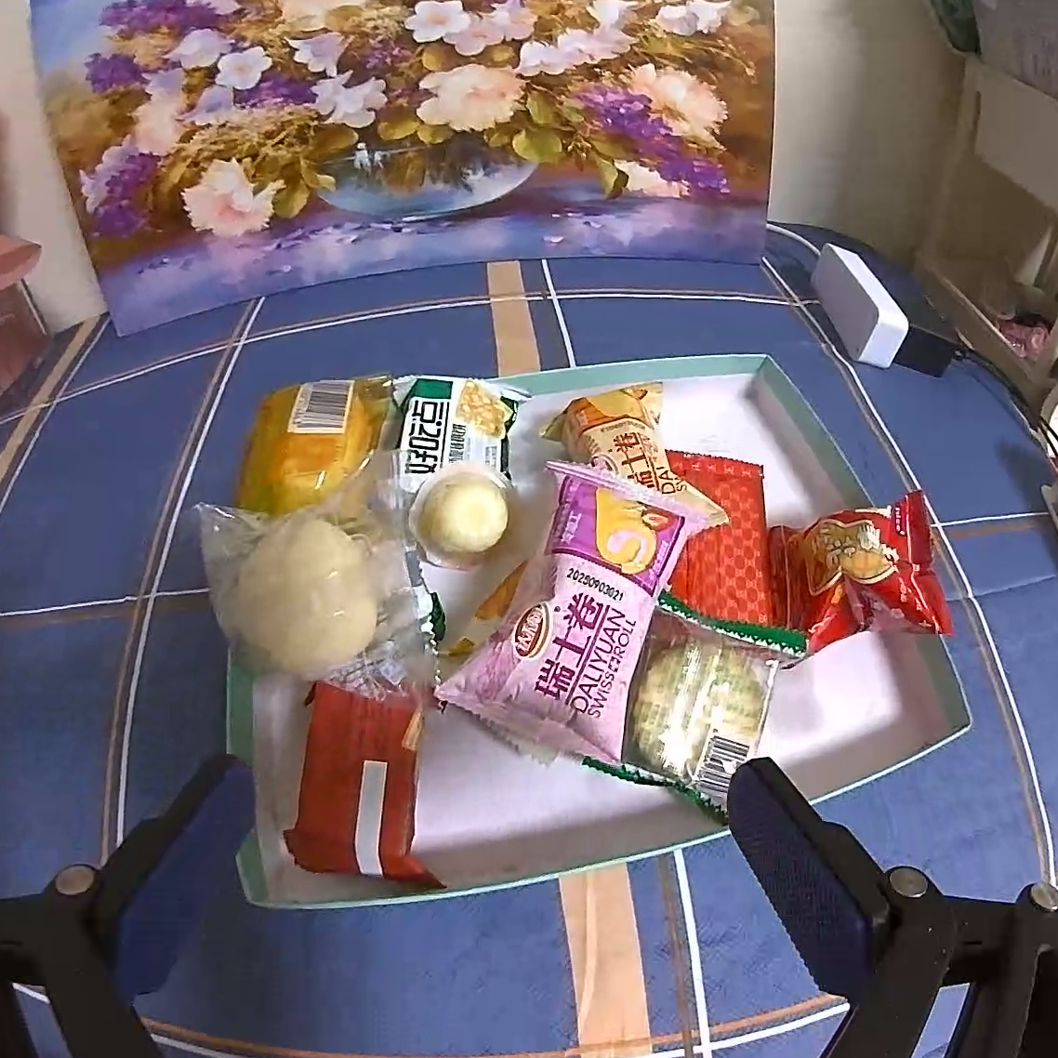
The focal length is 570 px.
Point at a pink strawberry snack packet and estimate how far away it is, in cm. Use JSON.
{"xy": [556, 667], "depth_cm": 17.7}
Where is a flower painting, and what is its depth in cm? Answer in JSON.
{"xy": [225, 130], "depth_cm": 30.1}
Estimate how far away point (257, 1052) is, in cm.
15.6
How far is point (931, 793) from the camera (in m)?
0.186
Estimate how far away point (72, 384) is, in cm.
40.0
